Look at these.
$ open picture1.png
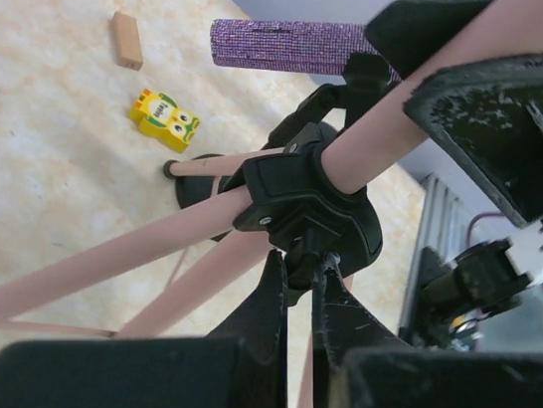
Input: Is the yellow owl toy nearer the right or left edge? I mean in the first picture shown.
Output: Left.
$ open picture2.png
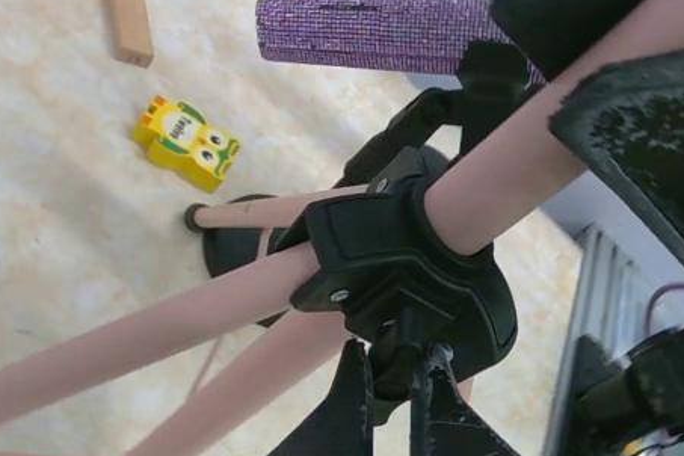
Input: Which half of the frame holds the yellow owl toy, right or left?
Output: Left.
